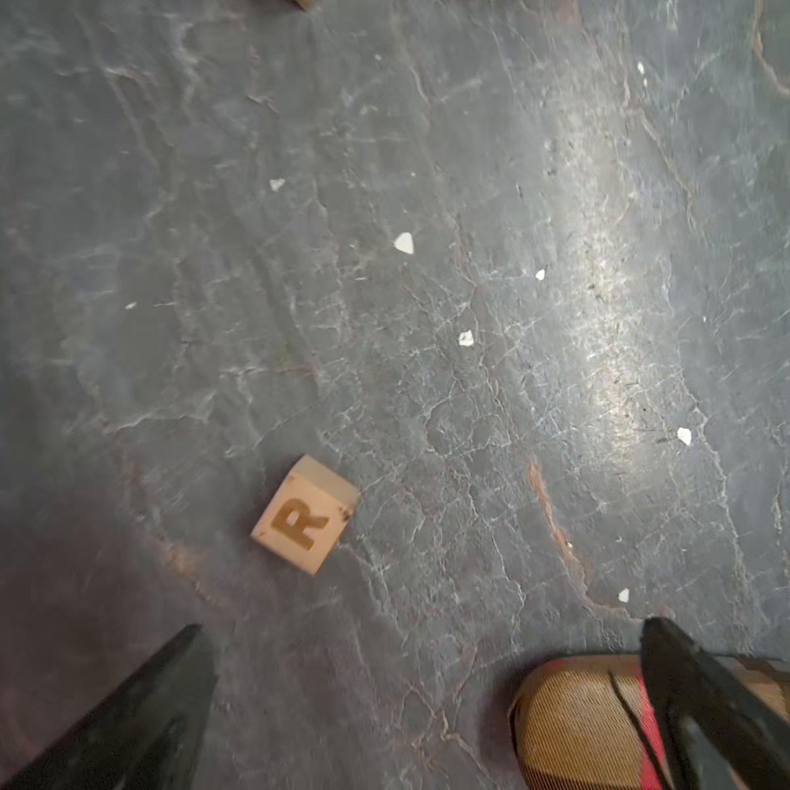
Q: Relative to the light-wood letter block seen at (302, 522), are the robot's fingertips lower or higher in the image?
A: lower
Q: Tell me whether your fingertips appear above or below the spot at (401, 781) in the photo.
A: above
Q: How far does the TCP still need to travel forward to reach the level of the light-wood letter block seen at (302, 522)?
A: approximately 7.3 cm
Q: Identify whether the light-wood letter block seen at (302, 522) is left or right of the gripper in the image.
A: left
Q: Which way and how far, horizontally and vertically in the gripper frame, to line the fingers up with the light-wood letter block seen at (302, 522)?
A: left 4.9 cm, down 3.5 cm
